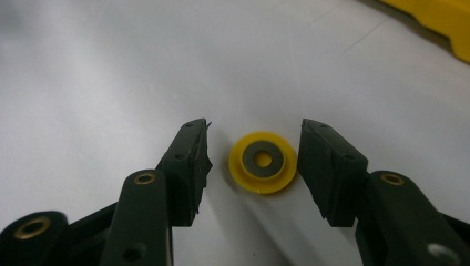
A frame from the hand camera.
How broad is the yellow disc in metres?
0.030 metres or so.

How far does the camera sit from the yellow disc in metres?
Close to 0.103 metres.

